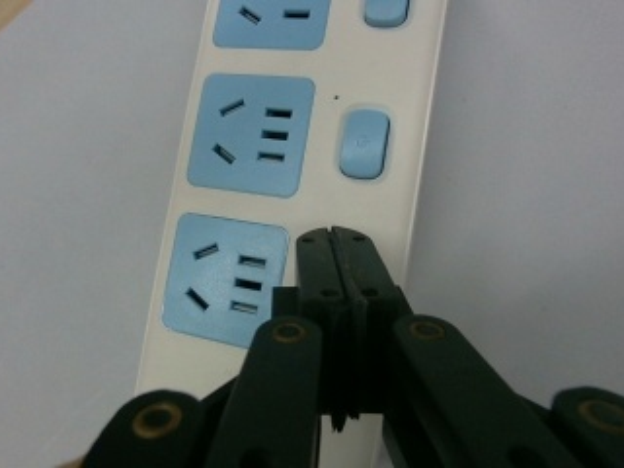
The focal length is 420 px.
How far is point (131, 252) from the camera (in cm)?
16.1
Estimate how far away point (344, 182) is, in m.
0.112
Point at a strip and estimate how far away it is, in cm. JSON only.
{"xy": [312, 147], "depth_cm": 11.5}
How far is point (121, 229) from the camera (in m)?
0.164
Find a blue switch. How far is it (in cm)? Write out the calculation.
Position in the image: (363, 145)
Endpoints: (358, 179), (369, 109)
Apparent size = sqrt((369 - 358)^2 + (179 - 109)^2) = 71 px
Physical size: about 1.9 cm
Distance = focal length * physical size / apparent size = 420 * 1.9 / 71 = 11.2 cm
